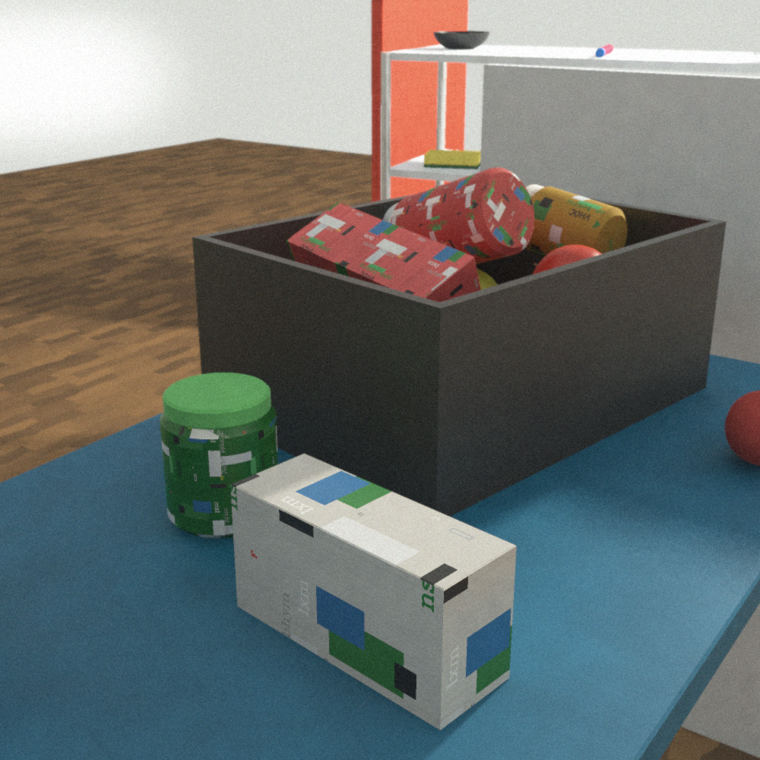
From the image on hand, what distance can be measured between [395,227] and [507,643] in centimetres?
42.5

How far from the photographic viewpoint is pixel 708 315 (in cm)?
100.2

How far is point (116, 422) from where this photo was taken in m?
2.494

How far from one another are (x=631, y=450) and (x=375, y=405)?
25.1 cm

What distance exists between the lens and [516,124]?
134.8 cm

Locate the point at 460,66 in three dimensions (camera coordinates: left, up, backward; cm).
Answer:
(-23.8, 92.2, -302.7)

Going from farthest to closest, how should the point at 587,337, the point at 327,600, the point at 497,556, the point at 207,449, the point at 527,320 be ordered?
the point at 587,337
the point at 527,320
the point at 207,449
the point at 327,600
the point at 497,556

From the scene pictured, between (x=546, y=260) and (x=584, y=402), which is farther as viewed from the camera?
(x=546, y=260)

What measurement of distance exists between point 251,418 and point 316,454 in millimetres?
142

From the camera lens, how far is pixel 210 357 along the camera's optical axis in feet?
3.104

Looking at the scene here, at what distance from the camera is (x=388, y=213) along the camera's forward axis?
1.031 m

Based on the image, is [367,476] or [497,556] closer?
[497,556]

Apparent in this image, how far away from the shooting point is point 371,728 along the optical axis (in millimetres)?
565

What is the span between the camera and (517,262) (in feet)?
3.804

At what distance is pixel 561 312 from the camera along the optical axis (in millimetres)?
823

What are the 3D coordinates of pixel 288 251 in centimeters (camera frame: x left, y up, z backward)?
(8.8, 12.3, -98.7)

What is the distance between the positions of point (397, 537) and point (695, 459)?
0.400 meters
